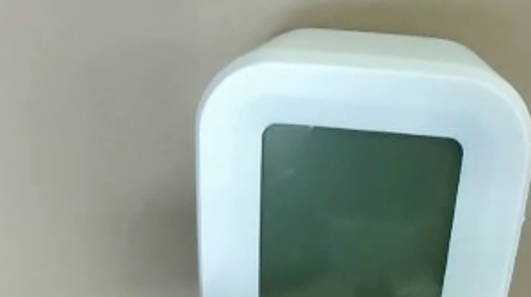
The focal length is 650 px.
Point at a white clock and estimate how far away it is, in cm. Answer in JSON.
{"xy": [364, 159], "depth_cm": 12.7}
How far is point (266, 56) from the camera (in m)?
0.122
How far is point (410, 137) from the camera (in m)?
0.124
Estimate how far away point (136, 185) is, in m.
0.188
